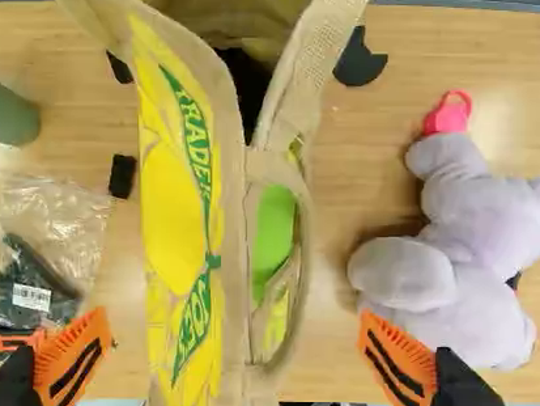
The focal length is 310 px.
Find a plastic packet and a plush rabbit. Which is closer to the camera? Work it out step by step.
Plastic packet: at (51, 220), depth ≈ 47.0 cm
Plush rabbit: at (434, 282), depth ≈ 32.3 cm
Compare the depths: 32.3 < 47.0
Answer: plush rabbit
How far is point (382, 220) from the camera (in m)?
0.48
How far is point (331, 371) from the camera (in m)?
0.50
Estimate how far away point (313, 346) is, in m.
0.50
